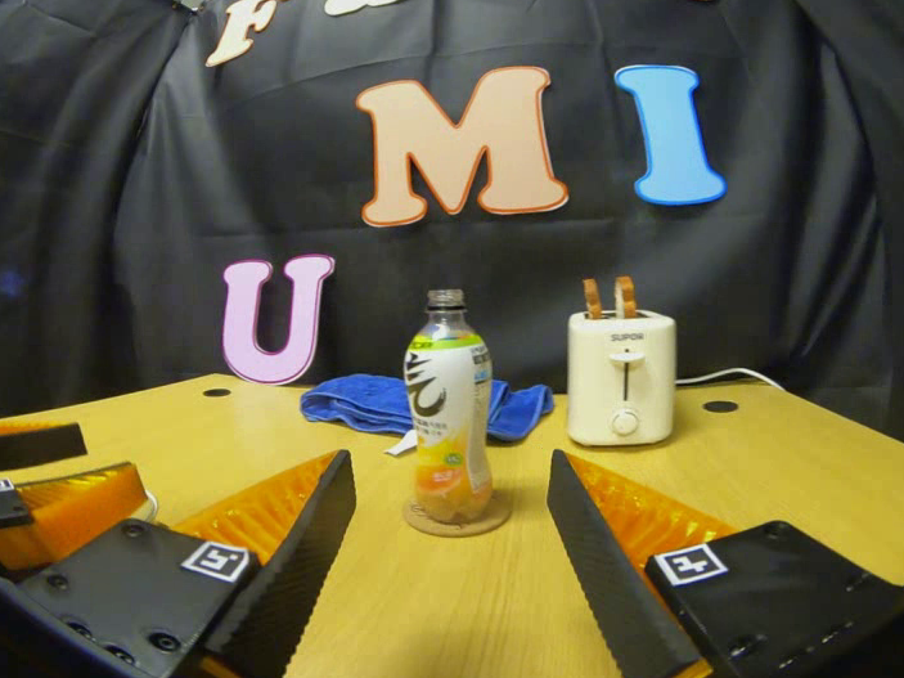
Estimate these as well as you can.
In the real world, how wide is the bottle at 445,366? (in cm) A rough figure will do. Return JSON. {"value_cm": 6}
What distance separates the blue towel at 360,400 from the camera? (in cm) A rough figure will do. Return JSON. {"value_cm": 57}
